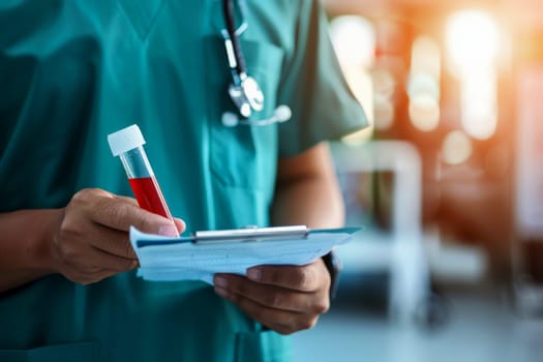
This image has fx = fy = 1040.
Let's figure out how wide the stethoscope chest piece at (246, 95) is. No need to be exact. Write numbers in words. four centimetres
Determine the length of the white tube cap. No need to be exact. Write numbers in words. three centimetres
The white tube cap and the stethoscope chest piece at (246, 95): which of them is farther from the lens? the stethoscope chest piece
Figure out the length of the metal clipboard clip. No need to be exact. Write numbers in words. eleven centimetres
